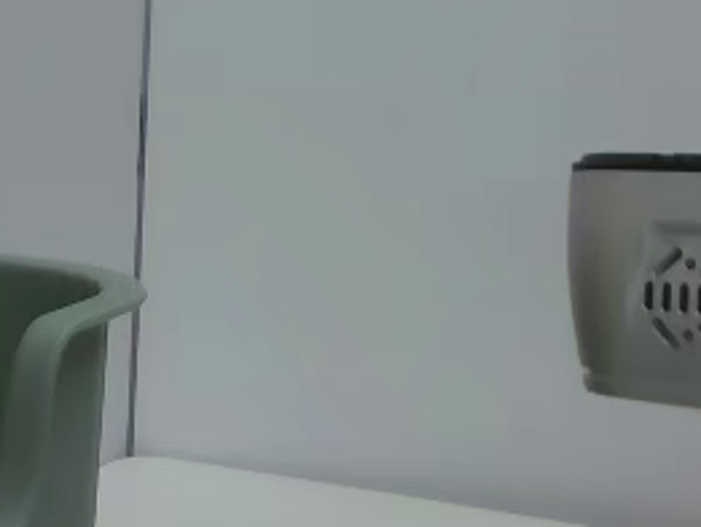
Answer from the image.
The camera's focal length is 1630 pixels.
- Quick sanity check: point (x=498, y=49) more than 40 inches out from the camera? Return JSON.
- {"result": false}
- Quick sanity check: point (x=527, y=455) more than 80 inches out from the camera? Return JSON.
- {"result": false}
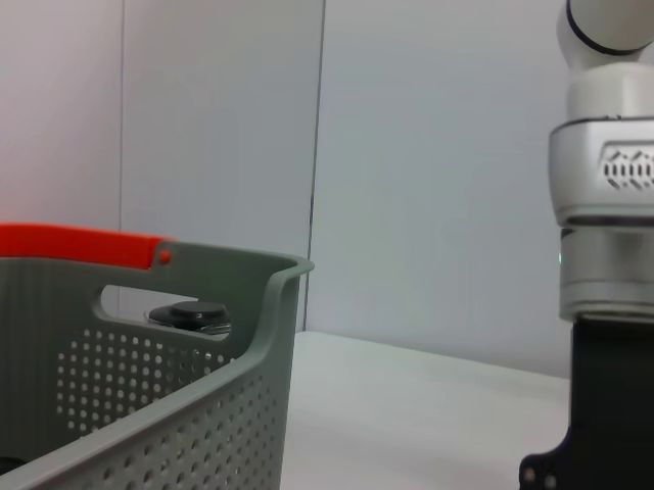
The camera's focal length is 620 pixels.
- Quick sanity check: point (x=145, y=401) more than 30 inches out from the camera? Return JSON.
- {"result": false}
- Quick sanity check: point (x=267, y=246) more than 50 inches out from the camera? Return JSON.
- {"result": false}
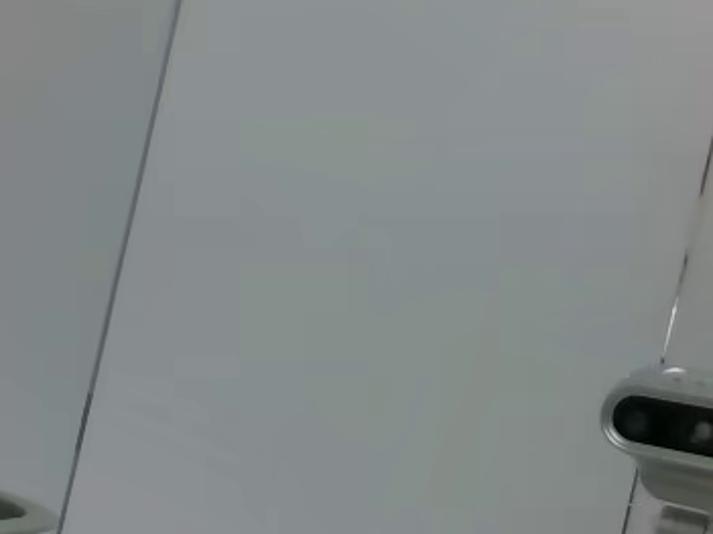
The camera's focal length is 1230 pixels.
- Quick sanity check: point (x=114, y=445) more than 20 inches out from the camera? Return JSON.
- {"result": true}
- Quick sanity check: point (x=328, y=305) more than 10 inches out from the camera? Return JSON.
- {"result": true}
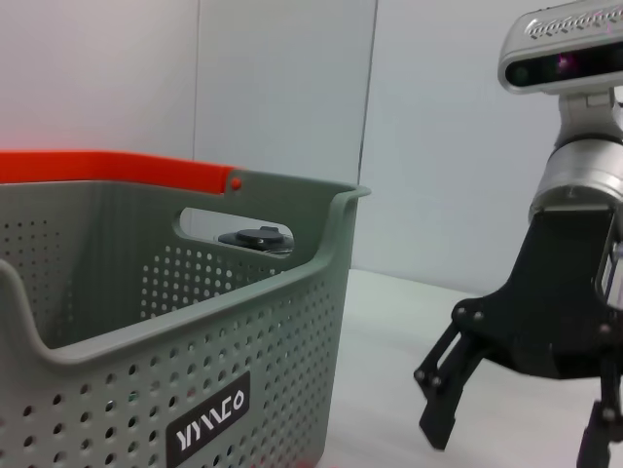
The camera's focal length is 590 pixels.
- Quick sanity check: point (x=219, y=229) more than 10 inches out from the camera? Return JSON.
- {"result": true}
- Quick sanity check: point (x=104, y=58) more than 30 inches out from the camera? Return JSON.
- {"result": false}
